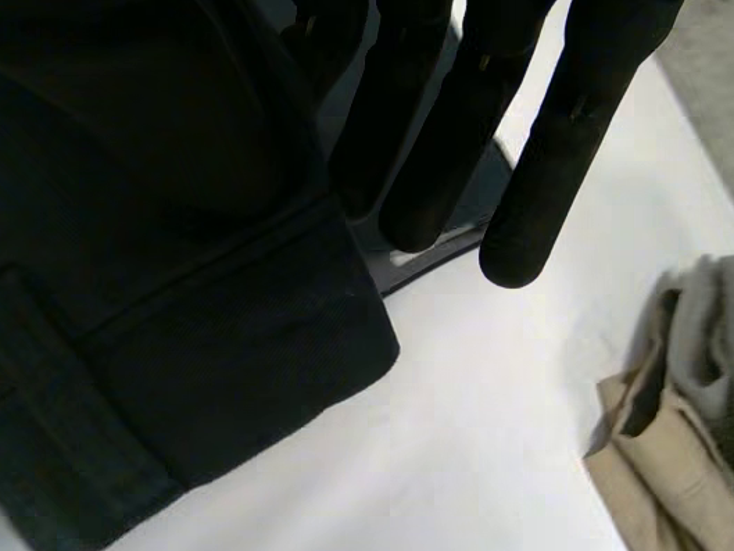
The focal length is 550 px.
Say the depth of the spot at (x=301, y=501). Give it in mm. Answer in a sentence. From the viewpoint of this photo, the spot at (x=301, y=501) is 202 mm away.
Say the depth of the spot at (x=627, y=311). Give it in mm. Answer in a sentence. From the viewpoint of this photo, the spot at (x=627, y=311) is 387 mm away.
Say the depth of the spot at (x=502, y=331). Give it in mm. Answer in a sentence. From the viewpoint of this photo, the spot at (x=502, y=331) is 299 mm away.
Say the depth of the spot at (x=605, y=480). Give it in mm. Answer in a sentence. From the viewpoint of this photo, the spot at (x=605, y=480) is 298 mm away.
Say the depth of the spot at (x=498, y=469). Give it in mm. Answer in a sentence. From the viewpoint of this photo, the spot at (x=498, y=469) is 265 mm away.
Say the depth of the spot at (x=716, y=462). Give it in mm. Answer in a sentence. From the viewpoint of this photo, the spot at (x=716, y=462) is 290 mm away.
